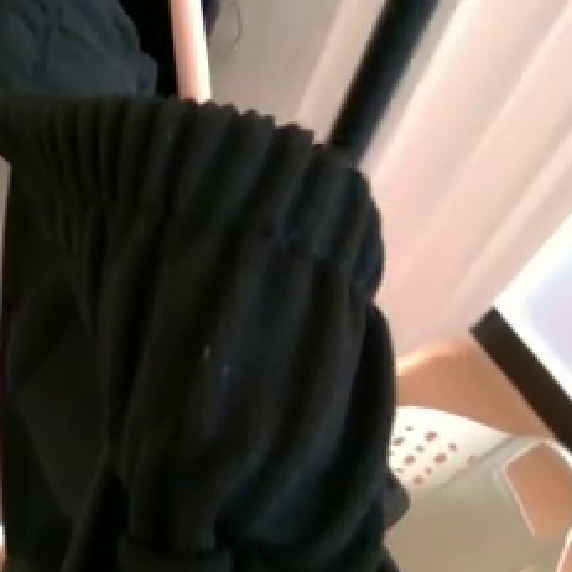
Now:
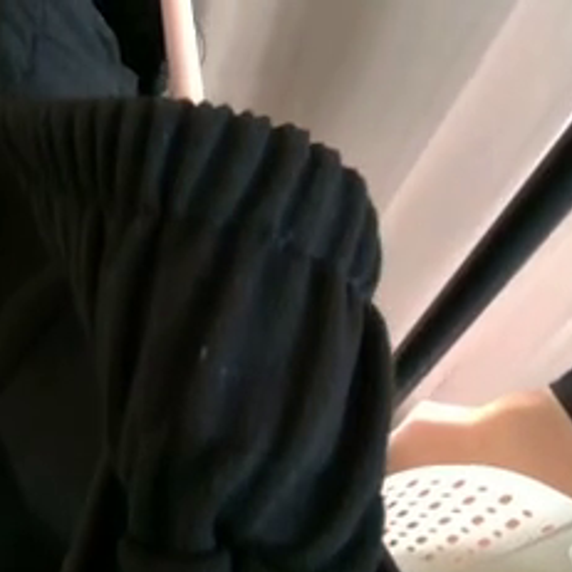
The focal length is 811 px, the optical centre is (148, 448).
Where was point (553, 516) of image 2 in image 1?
[475, 446]
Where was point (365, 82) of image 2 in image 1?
[235, 58]
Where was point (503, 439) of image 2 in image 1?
[428, 382]
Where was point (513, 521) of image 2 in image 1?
[441, 455]
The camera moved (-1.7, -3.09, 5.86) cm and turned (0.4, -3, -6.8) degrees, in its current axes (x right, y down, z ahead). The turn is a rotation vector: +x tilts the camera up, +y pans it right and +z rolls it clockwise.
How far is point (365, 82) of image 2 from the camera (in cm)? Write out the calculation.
In image 1: (235, 58)
Lens distortion: small
Corrected for the turn = (235, 58) rotated by (-0.4, 3, 6.8) degrees = (323, 77)
Parallax in x = 323 − 365 = -42 px
Pixels from centre = 323 − 148 = 175 px
Depth = (focal length × move right − pixels from centre × move ahead) / parallax = (811 × (-1.7) − 175 × 5.86) / (-42) = (-1378.7 − 1025.5) / (-42) = -2404.2 / (-42) = 57.2 cm
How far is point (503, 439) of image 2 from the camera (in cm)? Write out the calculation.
In image 1: (428, 382)
Lens distortion: small
Corrected for the turn = (428, 382) rotated by (-0.4, 3, 6.8) degrees = (482, 423)
Parallax in x = 482 − 503 = -21 px
Pixels from centre = 482 − 148 = 334 px
Depth = (focal length × move right − pixels from centre × move ahead) / parallax = (811 × (-1.7) − 334 × 5.86) / (-21) = (-1378.7 − 1957.24) / (-21) = -3335.94 / (-21) = 158.9 cm
